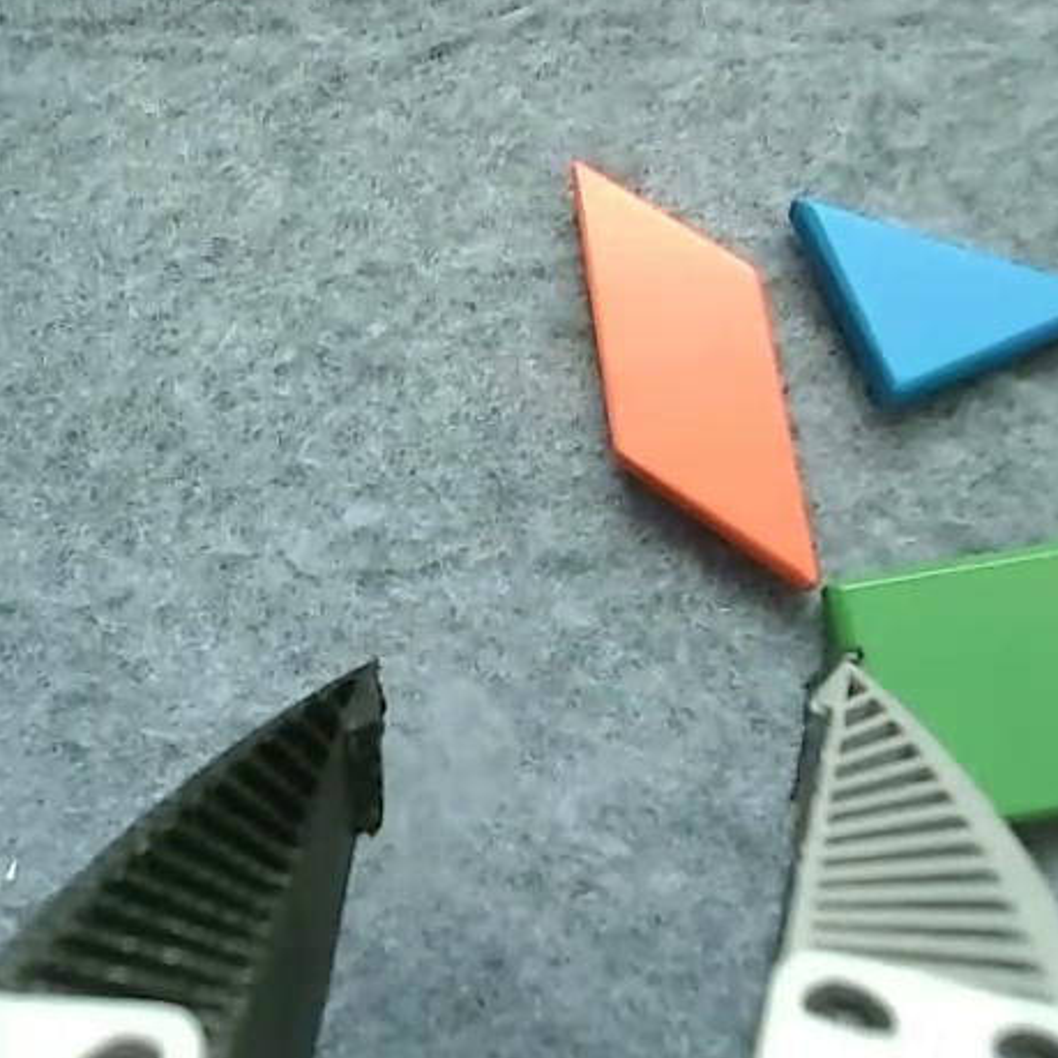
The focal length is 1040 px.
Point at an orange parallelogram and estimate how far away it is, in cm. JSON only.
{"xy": [683, 333], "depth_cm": 15.3}
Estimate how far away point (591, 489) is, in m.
0.161
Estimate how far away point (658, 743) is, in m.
0.152
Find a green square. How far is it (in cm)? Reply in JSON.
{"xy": [1001, 646], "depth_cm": 13.7}
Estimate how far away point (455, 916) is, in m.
0.153
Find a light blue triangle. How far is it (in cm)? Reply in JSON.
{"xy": [934, 312], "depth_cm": 14.8}
